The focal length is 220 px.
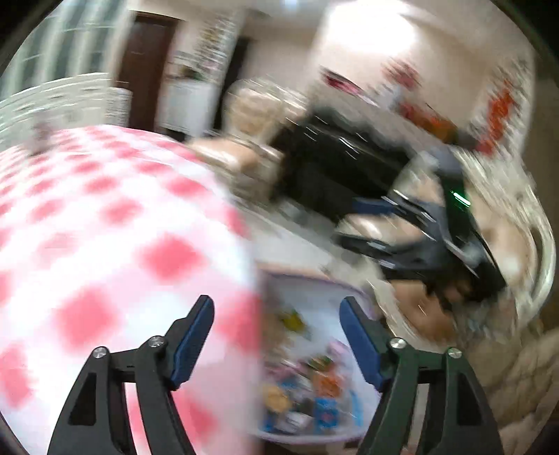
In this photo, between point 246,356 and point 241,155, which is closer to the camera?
point 246,356

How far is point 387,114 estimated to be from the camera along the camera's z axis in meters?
1.341

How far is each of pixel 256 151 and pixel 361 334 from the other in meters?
1.782

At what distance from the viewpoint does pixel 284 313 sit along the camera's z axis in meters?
0.472

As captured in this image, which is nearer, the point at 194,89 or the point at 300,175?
the point at 300,175

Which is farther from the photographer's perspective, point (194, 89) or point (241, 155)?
point (194, 89)

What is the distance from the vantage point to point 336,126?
158.7cm

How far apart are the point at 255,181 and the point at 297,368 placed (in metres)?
1.702

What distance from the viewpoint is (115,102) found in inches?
59.52

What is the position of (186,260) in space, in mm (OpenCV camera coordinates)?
(-93, 21, 213)

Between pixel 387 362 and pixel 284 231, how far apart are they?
1645 millimetres

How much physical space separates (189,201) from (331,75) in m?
1.956

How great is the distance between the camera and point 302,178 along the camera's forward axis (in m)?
1.948

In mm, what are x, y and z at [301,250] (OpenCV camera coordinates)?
(193, 73, 1584)

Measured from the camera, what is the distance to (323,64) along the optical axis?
1.526 metres

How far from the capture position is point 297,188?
2.038 metres

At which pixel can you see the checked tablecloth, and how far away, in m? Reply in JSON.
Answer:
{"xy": [105, 228], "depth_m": 0.206}

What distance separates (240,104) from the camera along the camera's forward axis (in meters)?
1.505
